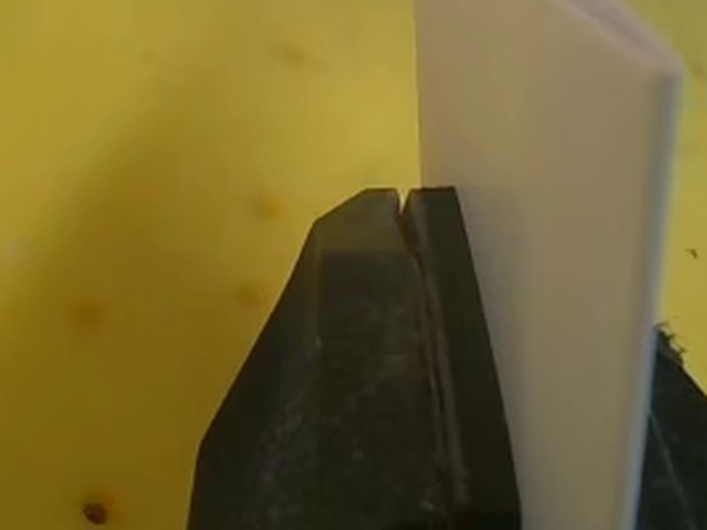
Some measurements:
> camera to the spot at pixel (128, 221) distance pls
A rough figure will do. Use a full sentence.
In camera coordinates, the spot at pixel (128, 221) has a depth of 14 cm.
> what is distance of the spot at pixel (62, 388) to the camera
A rough figure will do. Use a full sentence.
The distance from the camera to the spot at pixel (62, 388) is 12 cm.
> Tell me the distance from the camera to the spot at pixel (59, 263). A rough figure will do. Use a full sentence.
From where the picture was taken, the spot at pixel (59, 263) is about 13 cm away.
> At what distance from the camera does the spot at pixel (485, 356) appear? A rough figure will do. Use a full sentence.
The range from the camera to the spot at pixel (485, 356) is 7 cm.
> Give me the depth of the spot at pixel (43, 41). A rough figure will do. Use a full sentence.
Seen from the camera, the spot at pixel (43, 41) lies at a depth of 15 cm.
> Straight-line distance, the spot at pixel (435, 340) to the spot at pixel (62, 388)? A rough figure will do. Use a full sentence.
The segment joining the spot at pixel (435, 340) and the spot at pixel (62, 388) has a length of 6 cm.
